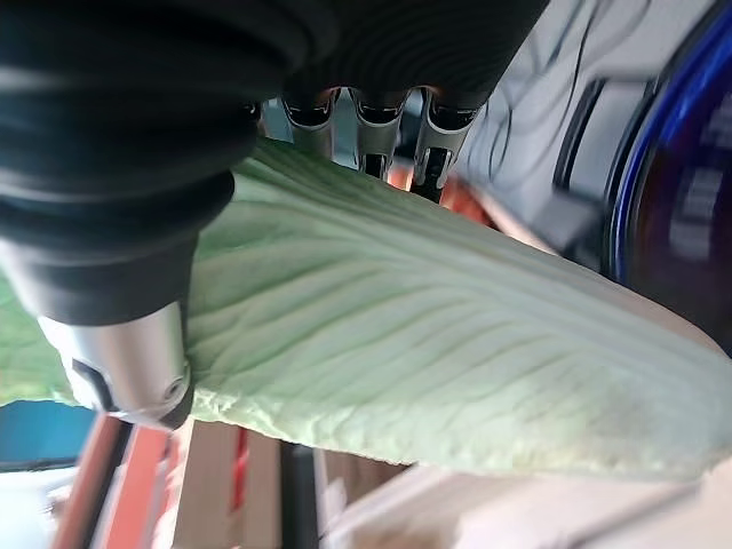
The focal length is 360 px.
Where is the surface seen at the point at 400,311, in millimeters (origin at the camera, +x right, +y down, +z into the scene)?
(17, 7, 117)

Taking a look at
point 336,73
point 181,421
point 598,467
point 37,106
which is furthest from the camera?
point 598,467

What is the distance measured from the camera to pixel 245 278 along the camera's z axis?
10.6cm

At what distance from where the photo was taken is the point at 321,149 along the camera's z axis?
125 millimetres

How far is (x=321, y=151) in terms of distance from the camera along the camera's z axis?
126 millimetres

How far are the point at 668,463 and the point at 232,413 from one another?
0.548 ft

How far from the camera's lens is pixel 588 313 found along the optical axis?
0.475 feet

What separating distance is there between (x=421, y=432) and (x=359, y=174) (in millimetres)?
92

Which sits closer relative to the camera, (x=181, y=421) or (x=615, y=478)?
(x=181, y=421)

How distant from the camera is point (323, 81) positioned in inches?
3.22

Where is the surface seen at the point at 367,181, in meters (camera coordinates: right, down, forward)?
(0.006, -0.037, 0.122)

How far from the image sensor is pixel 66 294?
60mm

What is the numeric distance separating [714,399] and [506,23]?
0.17m

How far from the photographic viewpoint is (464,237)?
0.419 ft

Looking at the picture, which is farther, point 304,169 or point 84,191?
point 304,169

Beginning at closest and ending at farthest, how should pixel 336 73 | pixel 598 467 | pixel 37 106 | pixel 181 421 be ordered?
pixel 37 106
pixel 336 73
pixel 181 421
pixel 598 467

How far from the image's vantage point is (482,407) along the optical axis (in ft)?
0.42

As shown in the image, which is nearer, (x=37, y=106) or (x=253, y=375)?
(x=37, y=106)

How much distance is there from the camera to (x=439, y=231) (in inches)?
4.80

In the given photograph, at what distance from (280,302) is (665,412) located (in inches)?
6.06

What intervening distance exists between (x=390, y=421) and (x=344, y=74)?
102 mm

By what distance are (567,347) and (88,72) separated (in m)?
0.15

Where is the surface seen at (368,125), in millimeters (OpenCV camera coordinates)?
(7, -58, 127)
